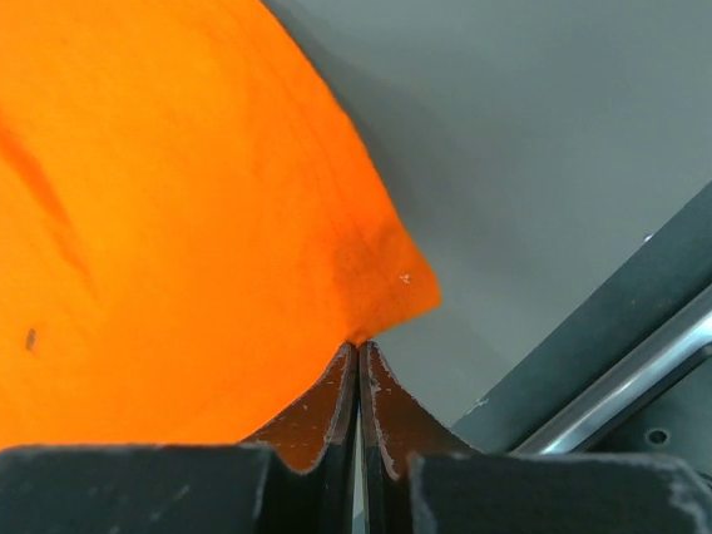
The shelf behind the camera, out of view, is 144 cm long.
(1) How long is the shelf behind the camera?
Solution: 144 cm
(2) What's the distance from my viewpoint to the fabric at [134, 203] (m)?
Solution: 0.279
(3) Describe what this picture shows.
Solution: A gripper's two dark fingers meet at the corner of a bright cloth over a plain grey surface, with a shiny metal bar at the lower right.
(4) Camera distance of pixel [510, 413] (m)?
Solution: 0.254
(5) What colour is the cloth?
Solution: The cloth is bright orange.
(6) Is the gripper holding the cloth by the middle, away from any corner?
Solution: No, the gripper's tips are at a corner of the cloth.
